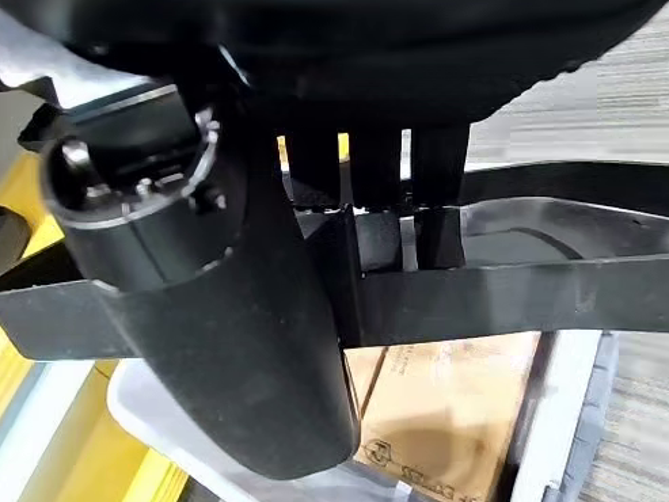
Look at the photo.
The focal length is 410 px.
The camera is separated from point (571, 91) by 107.1 centimetres.
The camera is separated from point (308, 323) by 6.6 centimetres.
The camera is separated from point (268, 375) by 6.4 centimetres.
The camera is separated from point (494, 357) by 39.5 centimetres.
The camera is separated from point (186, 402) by 6.6 centimetres.
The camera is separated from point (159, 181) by 5.2 centimetres.
